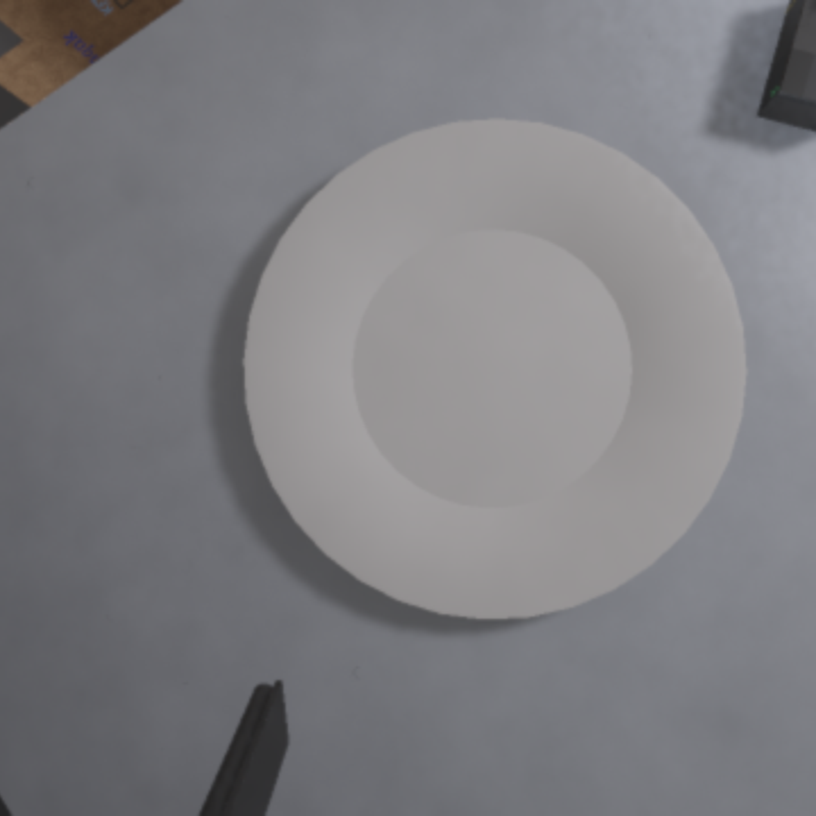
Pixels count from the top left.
How far in front of the tool tip does pixel (631, 55) sit along the gripper's pointing direction, ignoring sideways offset, in millimetres? Number only.
=> 279
Calculate the tool-frame translation, excluding approach, that aligns the gripper with pixel (631, 55). Give it in millimetres.
=> right: 74, up: 157
Left/right offset of pixel (762, 71) with respect to the end effector, in millimetres?
=> right: 140
in gripper frame, up/down to the plate near (495, 368), in millimetres?
=> up: 2
